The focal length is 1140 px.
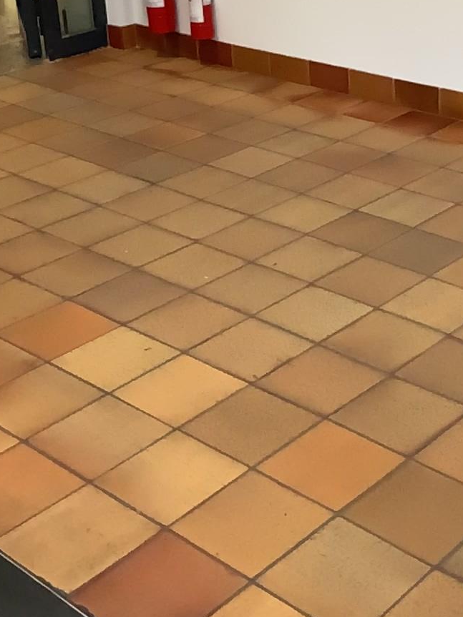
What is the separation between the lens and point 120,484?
257 cm

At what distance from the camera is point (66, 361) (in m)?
3.05

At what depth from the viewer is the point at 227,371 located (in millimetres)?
2950

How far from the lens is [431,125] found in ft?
14.8

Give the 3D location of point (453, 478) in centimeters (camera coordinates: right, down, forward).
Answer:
(48, 36, 249)

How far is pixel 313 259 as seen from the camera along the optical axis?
11.5 ft

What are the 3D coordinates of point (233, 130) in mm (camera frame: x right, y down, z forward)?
(4, -717, 4591)

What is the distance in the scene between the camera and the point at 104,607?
7.37 ft

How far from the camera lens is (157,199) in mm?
3986

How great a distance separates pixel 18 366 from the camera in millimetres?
3041

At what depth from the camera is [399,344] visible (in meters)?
3.01
